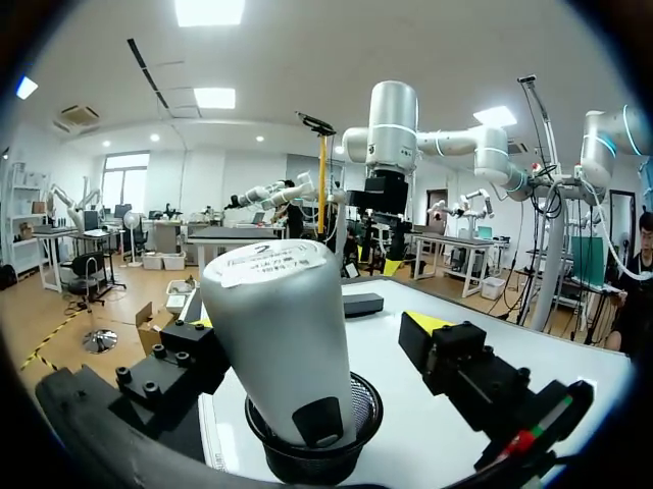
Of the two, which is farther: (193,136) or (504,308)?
(193,136)

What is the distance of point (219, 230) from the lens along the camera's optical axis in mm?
1870

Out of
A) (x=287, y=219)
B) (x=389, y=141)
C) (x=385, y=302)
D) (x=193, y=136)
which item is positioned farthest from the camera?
(x=193, y=136)

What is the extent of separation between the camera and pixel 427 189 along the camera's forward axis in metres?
5.687

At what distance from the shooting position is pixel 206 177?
4323 millimetres

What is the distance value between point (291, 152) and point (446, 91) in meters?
3.825

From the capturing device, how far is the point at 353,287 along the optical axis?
0.635 meters

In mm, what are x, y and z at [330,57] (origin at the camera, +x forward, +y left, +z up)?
(1672, -44, 1894)

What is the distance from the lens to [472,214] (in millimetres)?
3118

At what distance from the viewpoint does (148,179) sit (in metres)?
3.757

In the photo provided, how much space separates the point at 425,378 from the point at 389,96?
433mm

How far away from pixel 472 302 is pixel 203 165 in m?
5.778

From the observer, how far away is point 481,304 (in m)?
2.165

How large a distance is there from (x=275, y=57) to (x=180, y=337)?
8.370ft

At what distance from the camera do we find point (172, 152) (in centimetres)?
392.2

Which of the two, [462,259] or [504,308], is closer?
[504,308]

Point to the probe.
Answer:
(275, 326)

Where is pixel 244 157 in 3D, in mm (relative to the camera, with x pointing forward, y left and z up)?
(4588, 1922, 1904)
